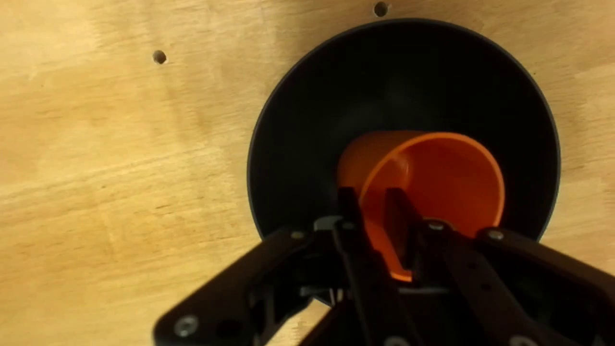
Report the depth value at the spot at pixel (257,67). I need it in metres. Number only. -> 0.253
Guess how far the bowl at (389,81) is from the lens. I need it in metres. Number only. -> 0.239
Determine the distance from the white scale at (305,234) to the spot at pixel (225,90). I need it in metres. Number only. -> no white scale in view
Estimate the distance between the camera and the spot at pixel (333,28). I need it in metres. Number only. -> 0.245
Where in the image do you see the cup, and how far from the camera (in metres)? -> (446,177), 0.203 m
